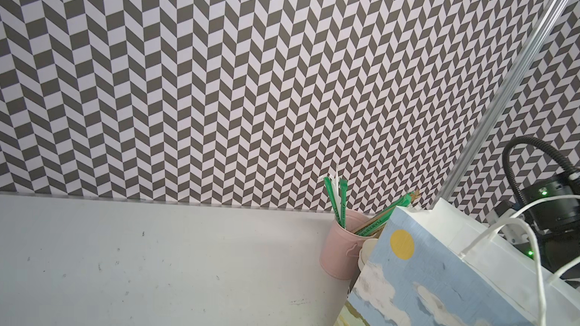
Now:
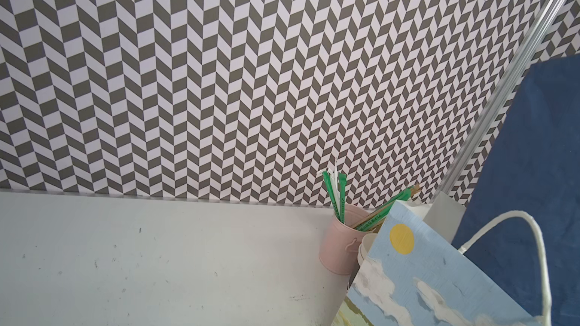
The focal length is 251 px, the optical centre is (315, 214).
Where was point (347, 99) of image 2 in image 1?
[348, 106]
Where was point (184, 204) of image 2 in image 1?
[186, 208]
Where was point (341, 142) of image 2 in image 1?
[342, 148]
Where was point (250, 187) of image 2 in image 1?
[252, 191]
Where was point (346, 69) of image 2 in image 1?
[347, 77]
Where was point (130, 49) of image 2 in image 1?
[137, 56]
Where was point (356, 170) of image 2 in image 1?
[357, 175]
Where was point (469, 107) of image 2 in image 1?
[468, 114]
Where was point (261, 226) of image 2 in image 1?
[262, 231]
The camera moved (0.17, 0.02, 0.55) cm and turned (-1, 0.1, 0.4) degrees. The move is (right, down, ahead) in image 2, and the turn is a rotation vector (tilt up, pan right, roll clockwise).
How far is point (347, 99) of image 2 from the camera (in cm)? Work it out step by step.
Match in image 1: (348, 106)
Lens distortion: small, but non-square pixels can throw off triangulation
Estimated depth ~ 62.8 cm
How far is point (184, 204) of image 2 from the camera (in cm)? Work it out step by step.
Match in image 1: (186, 208)
Lens distortion: small
Without the rotation = (186, 208) rotated by (1, -0.1, -0.4) degrees = (185, 205)
Disparity in x = 185 - 184 = 1 px, too small to triangulate
Estimated depth ~ 57.7 cm
